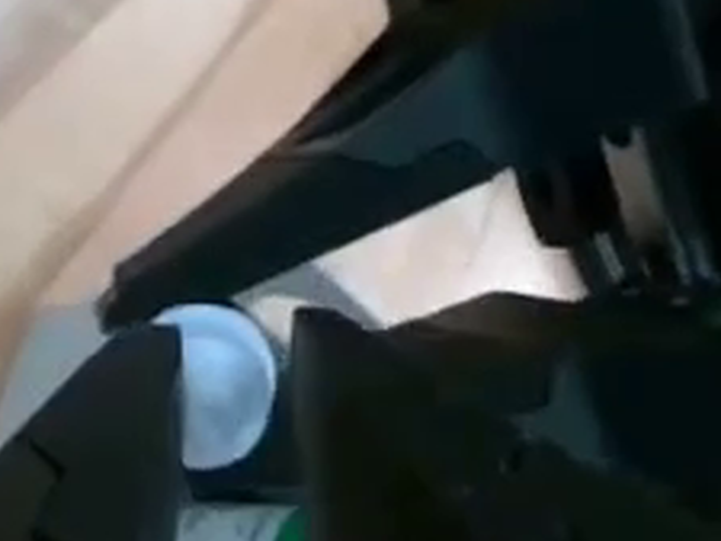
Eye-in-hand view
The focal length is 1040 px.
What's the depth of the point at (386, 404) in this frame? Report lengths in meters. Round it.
~0.09 meters
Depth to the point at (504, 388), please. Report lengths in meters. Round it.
~0.13 meters
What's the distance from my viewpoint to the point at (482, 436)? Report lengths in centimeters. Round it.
~8 centimeters
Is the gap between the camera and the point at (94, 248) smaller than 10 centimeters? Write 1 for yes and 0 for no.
0
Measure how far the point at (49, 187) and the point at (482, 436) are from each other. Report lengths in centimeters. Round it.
~25 centimeters
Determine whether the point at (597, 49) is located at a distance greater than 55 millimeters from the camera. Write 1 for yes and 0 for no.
1
